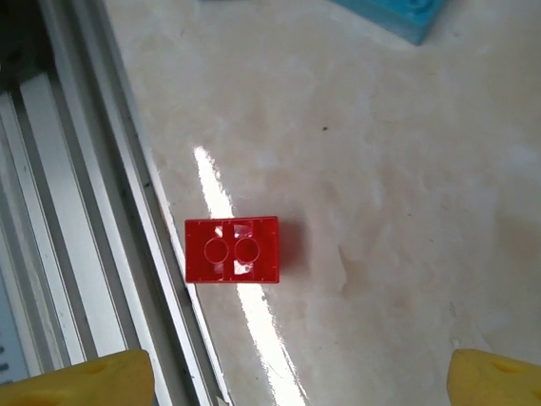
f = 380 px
### Would moving the gripper rightward in the image take it from the binned blue brick located at <407, 14> toward the red studded plastic brick located at <229, 251>?
no

### If a horizontal line sweeps down the photo from its top edge, which would it touch first, the red studded plastic brick located at <229, 251> or the binned blue brick located at <407, 14>?
the binned blue brick

### If the red studded plastic brick located at <229, 251> drifted to the left in the image, would it gain clearance from the binned blue brick located at <407, 14>?
yes

